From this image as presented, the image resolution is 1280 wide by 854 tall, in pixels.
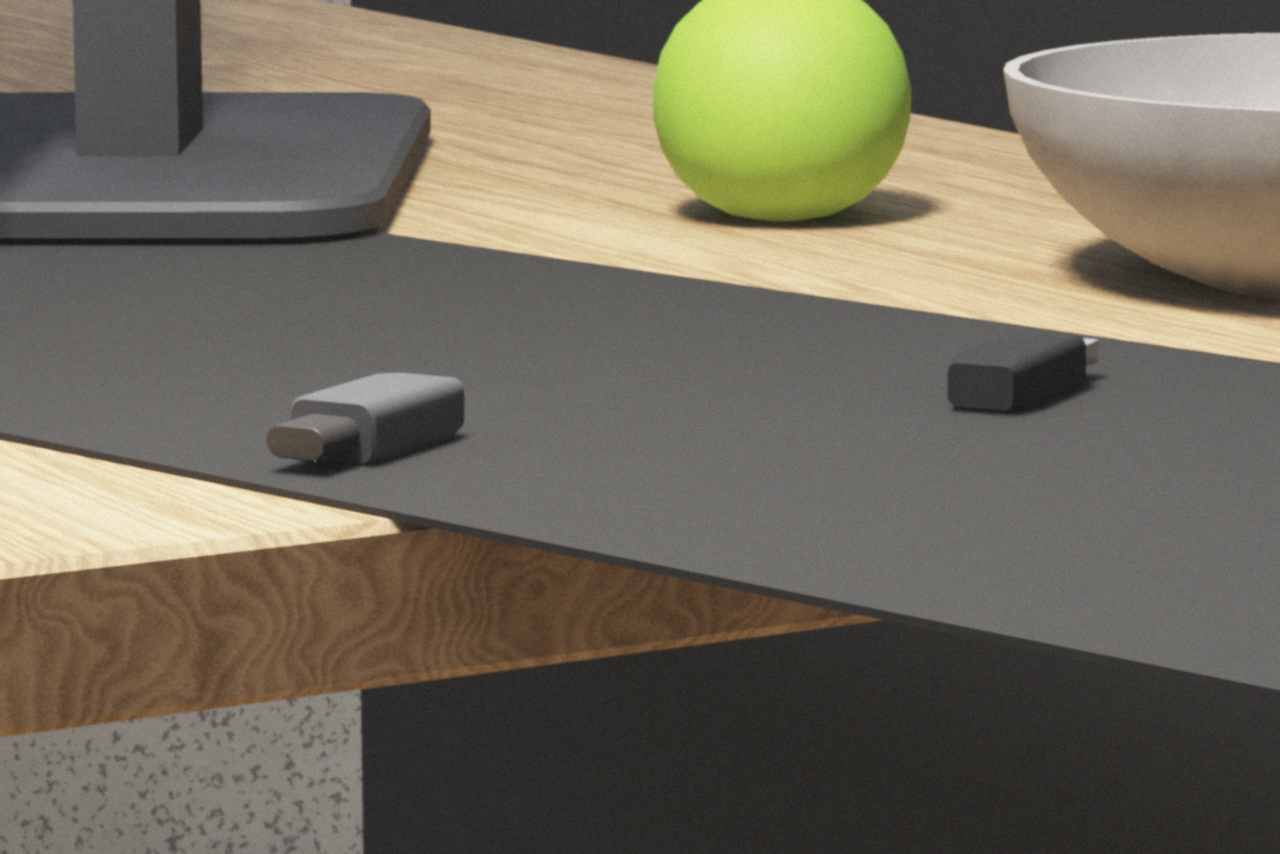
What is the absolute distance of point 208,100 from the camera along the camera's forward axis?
4.294ft

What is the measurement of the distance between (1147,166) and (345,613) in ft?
0.86

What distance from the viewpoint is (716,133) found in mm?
1136

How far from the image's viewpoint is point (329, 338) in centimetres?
99.0

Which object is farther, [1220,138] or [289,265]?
[289,265]

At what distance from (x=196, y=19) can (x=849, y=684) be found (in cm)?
59.7

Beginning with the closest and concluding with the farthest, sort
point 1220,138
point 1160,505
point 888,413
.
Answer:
point 1160,505 → point 888,413 → point 1220,138

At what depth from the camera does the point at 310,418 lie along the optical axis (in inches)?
33.64

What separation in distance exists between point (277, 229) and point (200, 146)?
0.10 meters

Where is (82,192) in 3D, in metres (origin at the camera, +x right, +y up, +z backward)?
(-0.129, 0.054, -1.132)

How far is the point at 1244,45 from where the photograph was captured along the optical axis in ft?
3.71

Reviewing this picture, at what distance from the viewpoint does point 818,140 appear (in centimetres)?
113.3

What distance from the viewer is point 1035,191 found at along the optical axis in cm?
121.1

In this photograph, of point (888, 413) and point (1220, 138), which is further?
point (1220, 138)

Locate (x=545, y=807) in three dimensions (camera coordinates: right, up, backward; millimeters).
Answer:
(-38, -154, -1982)

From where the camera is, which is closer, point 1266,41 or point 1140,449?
point 1140,449

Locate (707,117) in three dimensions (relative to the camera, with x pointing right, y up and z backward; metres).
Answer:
(0.016, 0.072, -1.136)

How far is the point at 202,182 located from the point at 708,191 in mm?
119

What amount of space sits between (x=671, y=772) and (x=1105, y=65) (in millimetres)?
809

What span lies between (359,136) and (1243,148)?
0.31 meters

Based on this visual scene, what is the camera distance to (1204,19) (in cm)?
153.9

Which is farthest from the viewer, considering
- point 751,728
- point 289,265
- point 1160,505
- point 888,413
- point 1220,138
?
point 751,728

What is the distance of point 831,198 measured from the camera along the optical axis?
45.11 inches
